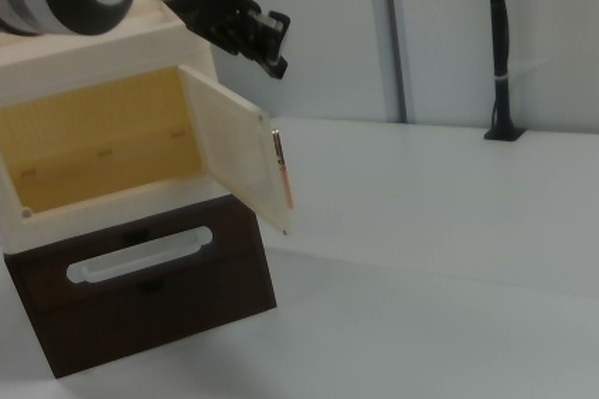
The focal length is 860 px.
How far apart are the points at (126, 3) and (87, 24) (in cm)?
3.8
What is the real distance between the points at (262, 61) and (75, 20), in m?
0.276
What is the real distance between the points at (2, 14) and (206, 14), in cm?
18.8
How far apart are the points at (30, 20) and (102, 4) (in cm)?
6.4
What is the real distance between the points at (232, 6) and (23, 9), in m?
0.208
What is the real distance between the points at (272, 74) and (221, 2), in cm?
14.4
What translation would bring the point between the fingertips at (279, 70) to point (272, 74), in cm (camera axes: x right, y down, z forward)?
-0.7, 0.7, -0.7
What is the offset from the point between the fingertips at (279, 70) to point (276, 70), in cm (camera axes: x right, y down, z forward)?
-0.1, 0.4, -1.4
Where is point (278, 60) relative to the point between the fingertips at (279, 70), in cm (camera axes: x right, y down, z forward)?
0.2, -0.3, -2.6
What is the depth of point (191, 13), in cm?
81.0
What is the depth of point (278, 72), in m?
0.944
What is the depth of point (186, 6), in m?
0.800
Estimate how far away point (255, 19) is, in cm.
84.5
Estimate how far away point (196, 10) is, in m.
0.806
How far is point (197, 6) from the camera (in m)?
0.803
